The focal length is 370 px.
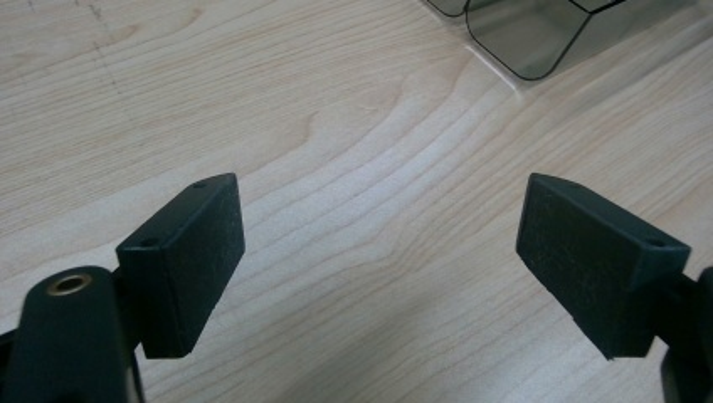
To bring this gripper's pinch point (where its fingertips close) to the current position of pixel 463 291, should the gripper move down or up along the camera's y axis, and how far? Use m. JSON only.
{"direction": "down", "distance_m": 0.031}

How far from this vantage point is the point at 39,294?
0.063 m

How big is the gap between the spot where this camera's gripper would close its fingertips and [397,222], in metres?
0.034

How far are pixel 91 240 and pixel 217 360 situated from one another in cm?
6.3

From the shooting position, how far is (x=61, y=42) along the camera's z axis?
17.2 centimetres

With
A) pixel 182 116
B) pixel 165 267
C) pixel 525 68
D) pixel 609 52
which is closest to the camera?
pixel 165 267

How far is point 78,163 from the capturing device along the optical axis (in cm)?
14.3

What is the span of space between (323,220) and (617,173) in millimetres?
139

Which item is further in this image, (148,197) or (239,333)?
(148,197)

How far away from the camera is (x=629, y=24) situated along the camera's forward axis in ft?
0.653

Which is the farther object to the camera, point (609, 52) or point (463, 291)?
point (609, 52)

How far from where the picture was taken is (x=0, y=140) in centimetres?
14.4

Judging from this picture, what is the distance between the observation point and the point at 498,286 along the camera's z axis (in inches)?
5.34

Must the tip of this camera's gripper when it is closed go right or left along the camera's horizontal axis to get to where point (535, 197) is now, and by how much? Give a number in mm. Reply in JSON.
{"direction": "right", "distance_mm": 37}

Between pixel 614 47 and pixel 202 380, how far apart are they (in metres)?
0.272

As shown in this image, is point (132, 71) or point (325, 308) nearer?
point (325, 308)

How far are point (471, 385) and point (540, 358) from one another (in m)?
0.027

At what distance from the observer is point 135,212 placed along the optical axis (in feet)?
0.443

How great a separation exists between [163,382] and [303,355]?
42 millimetres

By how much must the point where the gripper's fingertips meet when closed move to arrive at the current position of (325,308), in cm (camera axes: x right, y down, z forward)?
(-2.1, 3.5, 1.4)

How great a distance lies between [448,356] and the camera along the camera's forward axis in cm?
12.2

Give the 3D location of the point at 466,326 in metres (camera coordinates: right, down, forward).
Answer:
(0.038, 0.044, 0.127)

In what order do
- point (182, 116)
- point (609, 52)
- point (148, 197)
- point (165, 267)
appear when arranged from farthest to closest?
1. point (609, 52)
2. point (182, 116)
3. point (148, 197)
4. point (165, 267)

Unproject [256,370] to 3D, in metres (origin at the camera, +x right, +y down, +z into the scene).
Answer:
(-0.031, 0.053, 0.113)

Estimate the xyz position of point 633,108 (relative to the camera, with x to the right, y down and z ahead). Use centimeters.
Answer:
(14.7, -5.0, 19.3)

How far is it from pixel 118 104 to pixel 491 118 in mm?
171

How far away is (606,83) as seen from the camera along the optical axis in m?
0.201
